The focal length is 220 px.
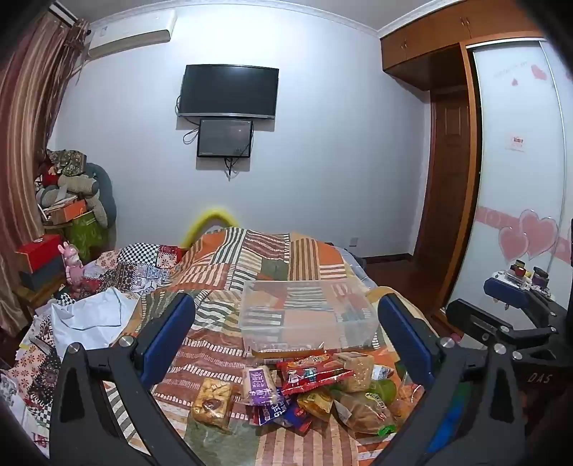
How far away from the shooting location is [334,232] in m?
2.015

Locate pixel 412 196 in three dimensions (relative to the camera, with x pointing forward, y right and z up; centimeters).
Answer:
(215.5, 139.8, 40.1)

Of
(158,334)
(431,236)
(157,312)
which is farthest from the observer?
(431,236)

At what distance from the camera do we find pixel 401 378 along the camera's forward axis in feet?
0.932

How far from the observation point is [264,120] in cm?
155.0

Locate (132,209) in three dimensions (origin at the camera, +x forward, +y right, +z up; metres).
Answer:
(1.450, -1.242, 0.185)

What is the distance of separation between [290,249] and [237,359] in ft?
2.003

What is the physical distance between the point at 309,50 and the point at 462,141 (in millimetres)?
1674

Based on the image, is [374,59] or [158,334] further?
[374,59]

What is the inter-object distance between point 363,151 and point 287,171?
29.84 inches

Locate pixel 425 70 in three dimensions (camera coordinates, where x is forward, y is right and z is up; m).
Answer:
(1.323, 1.296, 1.516)

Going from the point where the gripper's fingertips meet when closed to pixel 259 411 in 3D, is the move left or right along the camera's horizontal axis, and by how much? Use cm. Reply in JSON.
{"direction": "left", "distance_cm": 3.7}

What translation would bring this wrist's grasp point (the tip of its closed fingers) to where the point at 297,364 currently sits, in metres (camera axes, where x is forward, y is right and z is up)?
(0.161, 0.015, -0.165)

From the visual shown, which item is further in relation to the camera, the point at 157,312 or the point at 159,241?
the point at 159,241

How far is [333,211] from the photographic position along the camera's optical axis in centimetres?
194.4

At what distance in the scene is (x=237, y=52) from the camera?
1.305 m

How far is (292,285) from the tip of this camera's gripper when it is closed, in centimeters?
37.2

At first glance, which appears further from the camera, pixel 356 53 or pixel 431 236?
pixel 431 236

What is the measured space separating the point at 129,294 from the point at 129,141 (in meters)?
1.286

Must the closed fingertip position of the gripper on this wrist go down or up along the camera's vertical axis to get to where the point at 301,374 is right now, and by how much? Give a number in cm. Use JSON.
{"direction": "down", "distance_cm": 14.7}

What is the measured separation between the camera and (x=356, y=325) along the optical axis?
35.9 cm

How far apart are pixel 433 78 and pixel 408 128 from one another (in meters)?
0.667

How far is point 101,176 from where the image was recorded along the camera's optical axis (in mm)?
1219

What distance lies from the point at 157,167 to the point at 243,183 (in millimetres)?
712

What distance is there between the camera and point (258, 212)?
176.0cm

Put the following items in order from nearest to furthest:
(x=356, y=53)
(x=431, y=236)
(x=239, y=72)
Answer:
(x=239, y=72)
(x=356, y=53)
(x=431, y=236)

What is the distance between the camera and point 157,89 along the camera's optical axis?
123.3cm
